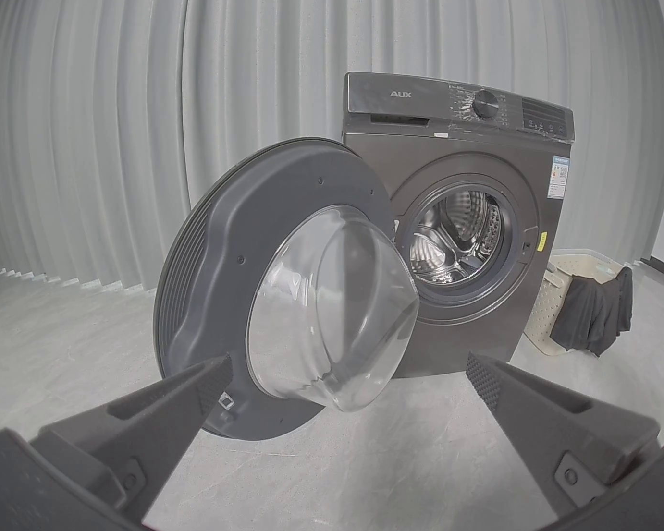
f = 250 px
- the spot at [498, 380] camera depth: 3.1 inches
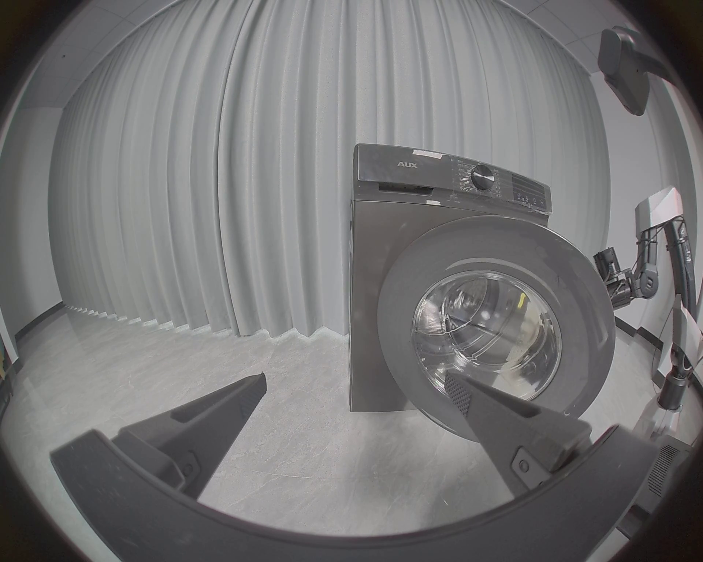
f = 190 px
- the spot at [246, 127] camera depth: 28.1 inches
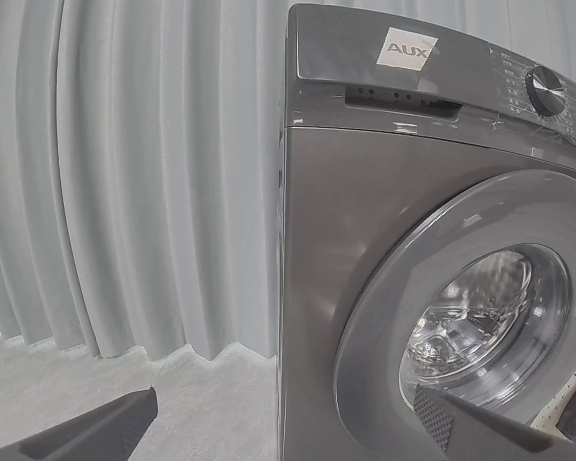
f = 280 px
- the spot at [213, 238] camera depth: 33.5 inches
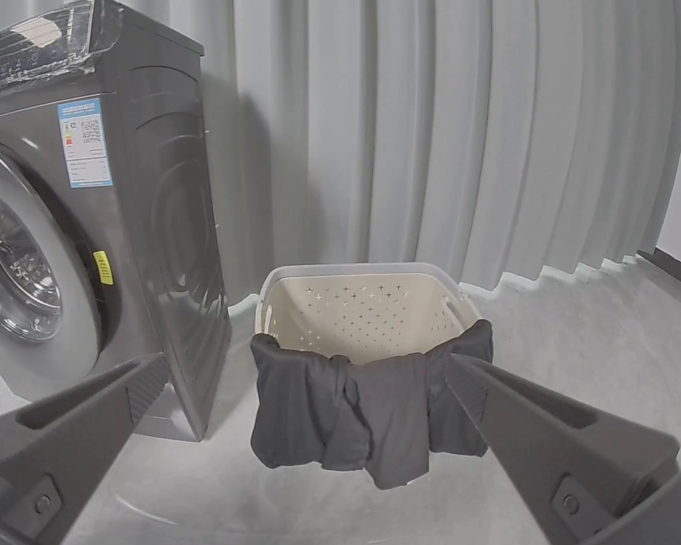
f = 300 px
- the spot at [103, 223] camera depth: 12.7 inches
